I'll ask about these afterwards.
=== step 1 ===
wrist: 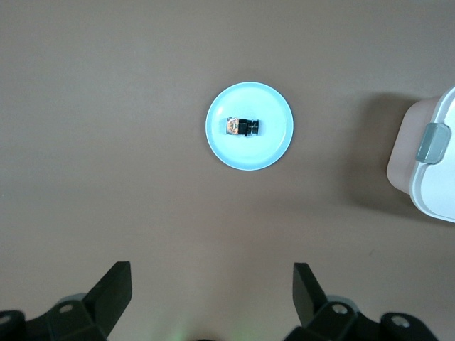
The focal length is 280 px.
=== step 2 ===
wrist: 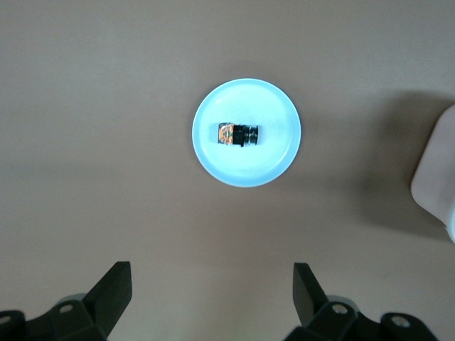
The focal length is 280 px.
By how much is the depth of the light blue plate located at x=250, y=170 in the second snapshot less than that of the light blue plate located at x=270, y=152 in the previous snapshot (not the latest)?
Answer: 10.2cm
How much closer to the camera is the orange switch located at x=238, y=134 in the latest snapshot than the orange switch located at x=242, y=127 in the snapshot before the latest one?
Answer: 11.2cm
